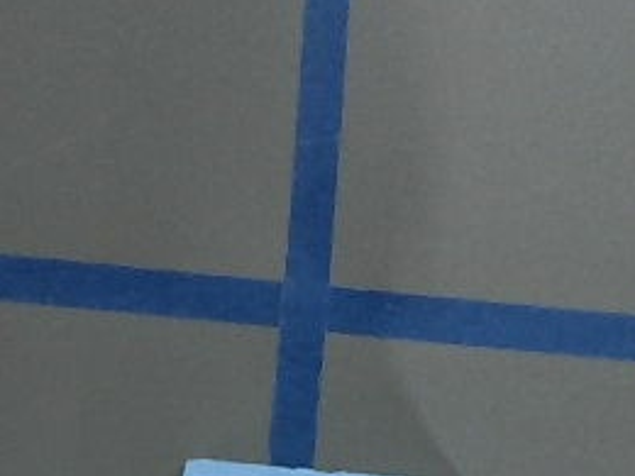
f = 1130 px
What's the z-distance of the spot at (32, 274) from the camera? 0.243 m.
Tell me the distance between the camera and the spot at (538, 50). 0.249 m.
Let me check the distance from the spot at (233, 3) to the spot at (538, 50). 0.068 m.
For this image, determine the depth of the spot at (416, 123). 0.247 m.
